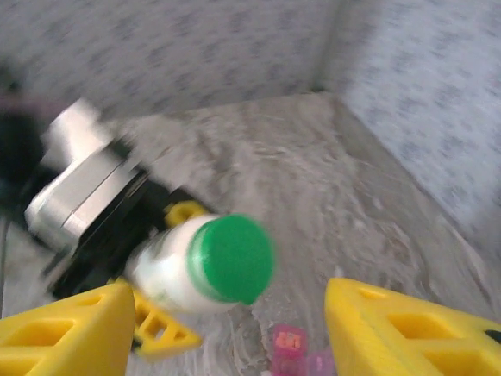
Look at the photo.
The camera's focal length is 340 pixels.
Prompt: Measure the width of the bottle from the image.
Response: Something like 4.8 cm.

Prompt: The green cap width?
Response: That'd be about 4.0 cm.

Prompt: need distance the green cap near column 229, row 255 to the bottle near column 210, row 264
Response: Estimated: 1.0 cm.

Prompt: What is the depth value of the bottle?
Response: Roughly 14.2 cm from the viewpoint.

